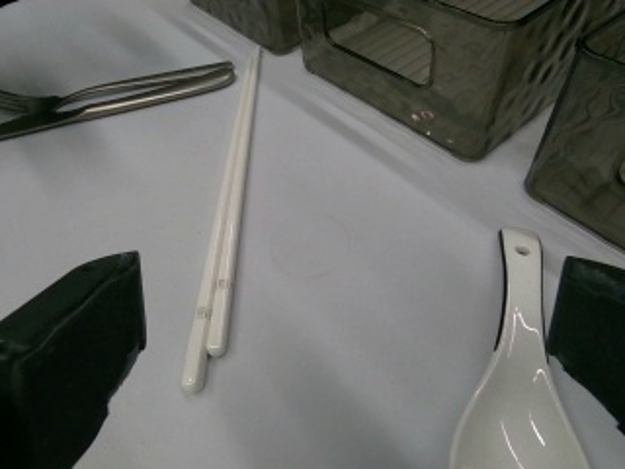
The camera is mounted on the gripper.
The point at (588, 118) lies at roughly 17cm from the camera.
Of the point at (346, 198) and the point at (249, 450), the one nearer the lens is the point at (249, 450).
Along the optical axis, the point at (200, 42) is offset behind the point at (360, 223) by 13cm.
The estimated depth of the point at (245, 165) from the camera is 25cm.
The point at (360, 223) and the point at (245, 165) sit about 8cm from each other.
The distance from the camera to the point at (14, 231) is 24cm.
